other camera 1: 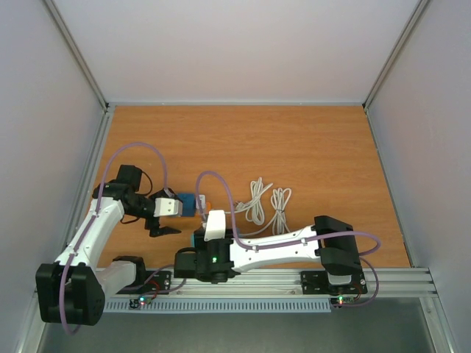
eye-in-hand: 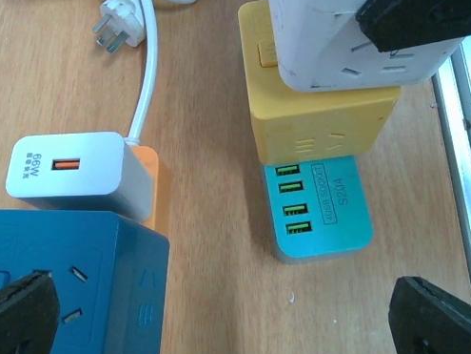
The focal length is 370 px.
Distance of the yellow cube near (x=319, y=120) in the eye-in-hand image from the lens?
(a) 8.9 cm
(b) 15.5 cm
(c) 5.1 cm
(b) 15.5 cm
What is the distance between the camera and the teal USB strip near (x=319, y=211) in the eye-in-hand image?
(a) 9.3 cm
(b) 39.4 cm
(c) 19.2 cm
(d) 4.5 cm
(c) 19.2 cm
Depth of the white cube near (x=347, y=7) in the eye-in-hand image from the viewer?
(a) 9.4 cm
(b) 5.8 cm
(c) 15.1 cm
(a) 9.4 cm
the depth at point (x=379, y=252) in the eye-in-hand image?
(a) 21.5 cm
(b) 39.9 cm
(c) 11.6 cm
(a) 21.5 cm
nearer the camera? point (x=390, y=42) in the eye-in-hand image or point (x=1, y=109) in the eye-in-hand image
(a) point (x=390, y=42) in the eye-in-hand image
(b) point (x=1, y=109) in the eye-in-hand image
(a) point (x=390, y=42) in the eye-in-hand image
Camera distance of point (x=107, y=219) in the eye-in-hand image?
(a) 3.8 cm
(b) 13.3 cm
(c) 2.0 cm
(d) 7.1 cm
(b) 13.3 cm
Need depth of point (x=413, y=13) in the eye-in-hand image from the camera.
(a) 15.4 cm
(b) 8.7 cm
(b) 8.7 cm
